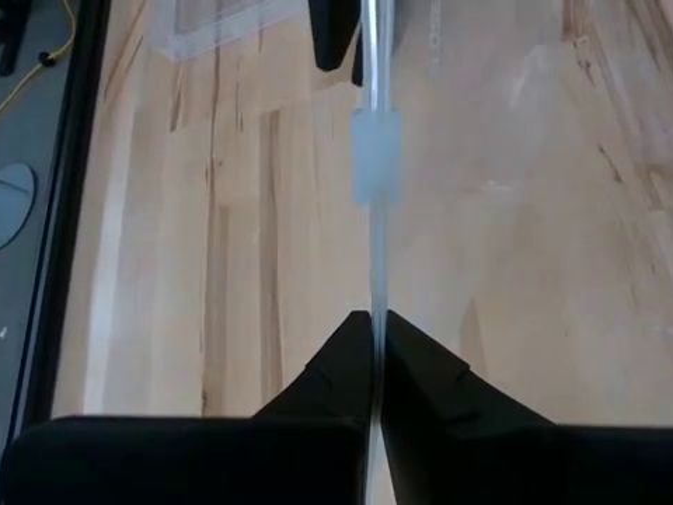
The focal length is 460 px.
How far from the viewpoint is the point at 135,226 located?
364mm

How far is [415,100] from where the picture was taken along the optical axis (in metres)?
0.297

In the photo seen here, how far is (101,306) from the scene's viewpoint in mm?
352

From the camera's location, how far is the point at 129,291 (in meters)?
0.345

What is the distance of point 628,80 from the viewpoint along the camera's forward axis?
0.811ft

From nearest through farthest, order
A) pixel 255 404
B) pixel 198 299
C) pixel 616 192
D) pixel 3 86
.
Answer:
pixel 616 192 < pixel 255 404 < pixel 198 299 < pixel 3 86

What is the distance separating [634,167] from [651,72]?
2.22 inches

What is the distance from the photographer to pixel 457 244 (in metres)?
0.256

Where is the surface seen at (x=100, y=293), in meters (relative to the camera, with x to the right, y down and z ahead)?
(-0.189, 0.033, 0.357)

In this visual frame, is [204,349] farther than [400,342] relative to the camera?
Yes

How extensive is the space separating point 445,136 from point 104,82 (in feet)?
1.159

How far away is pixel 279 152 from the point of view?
328mm

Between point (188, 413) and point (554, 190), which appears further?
point (188, 413)

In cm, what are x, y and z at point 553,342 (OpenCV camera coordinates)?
(10.6, 4.4, 22.3)

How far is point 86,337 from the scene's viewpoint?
0.348 metres

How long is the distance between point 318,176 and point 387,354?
0.234 meters

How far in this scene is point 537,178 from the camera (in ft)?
0.822

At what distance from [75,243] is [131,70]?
0.175 metres

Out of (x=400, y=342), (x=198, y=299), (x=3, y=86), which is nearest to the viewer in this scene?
(x=400, y=342)

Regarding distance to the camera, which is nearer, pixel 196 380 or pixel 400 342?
pixel 400 342

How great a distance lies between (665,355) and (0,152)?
2563 mm

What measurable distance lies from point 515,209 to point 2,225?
2.174 meters

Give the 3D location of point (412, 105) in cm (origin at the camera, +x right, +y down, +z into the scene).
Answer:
(4.9, -9.5, 29.6)
